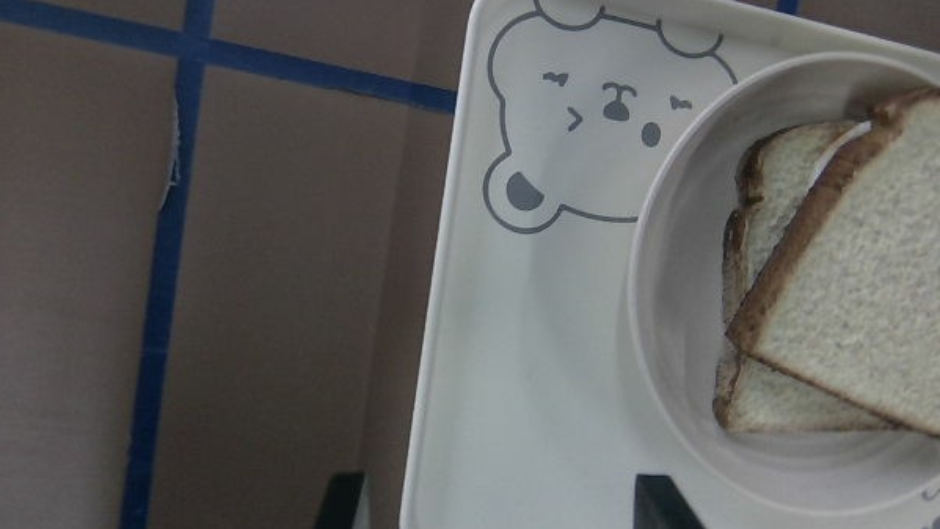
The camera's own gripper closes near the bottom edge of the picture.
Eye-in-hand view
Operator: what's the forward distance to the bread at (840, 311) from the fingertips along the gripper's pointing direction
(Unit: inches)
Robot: 4.8
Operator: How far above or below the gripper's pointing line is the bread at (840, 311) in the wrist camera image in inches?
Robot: 0.9 up
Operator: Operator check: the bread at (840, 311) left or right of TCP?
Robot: right
